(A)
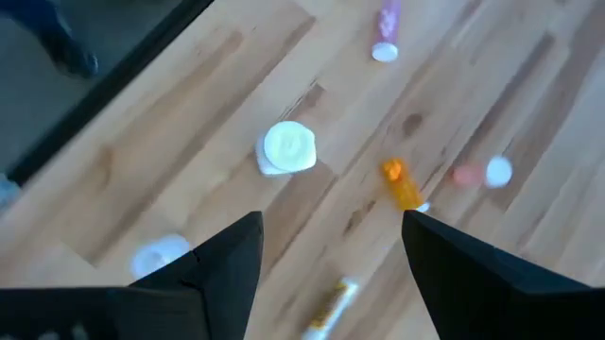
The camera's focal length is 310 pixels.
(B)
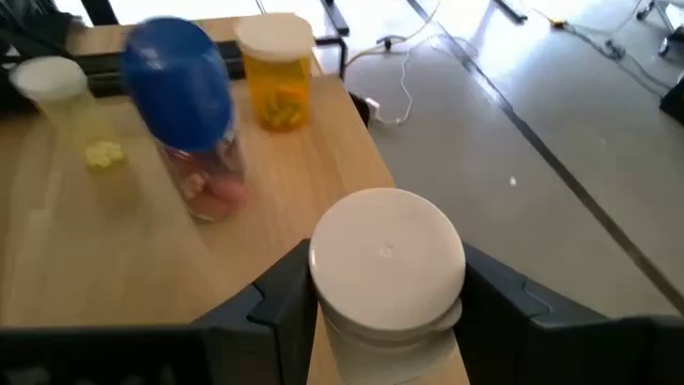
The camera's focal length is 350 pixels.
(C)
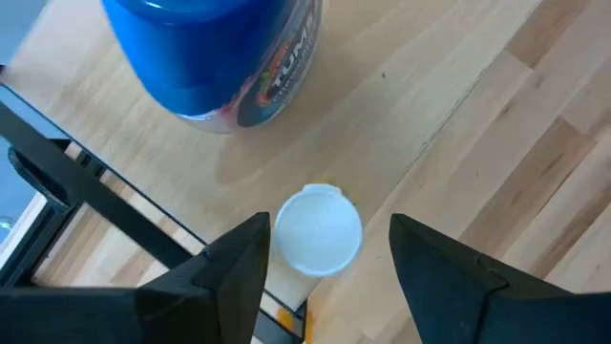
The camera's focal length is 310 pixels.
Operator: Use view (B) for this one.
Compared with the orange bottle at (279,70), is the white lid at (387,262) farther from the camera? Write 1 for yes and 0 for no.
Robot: 0
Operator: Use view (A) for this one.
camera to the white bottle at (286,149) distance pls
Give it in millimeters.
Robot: Approx. 239mm.
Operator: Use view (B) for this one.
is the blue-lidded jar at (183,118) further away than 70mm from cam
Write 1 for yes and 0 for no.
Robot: 1
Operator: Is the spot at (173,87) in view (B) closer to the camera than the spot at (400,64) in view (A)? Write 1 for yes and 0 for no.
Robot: 1
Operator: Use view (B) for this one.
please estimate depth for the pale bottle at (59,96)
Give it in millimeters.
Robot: Approx. 167mm.
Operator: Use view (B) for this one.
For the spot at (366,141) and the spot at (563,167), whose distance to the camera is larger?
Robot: The spot at (563,167).
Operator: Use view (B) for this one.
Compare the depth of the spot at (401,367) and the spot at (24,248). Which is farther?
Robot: The spot at (24,248).
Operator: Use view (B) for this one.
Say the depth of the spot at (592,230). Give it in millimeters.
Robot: Approx. 1452mm.
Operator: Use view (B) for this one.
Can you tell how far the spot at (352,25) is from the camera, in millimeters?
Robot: Approx. 2263mm.
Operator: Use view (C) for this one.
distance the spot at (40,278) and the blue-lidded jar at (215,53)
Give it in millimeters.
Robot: Approx. 384mm.
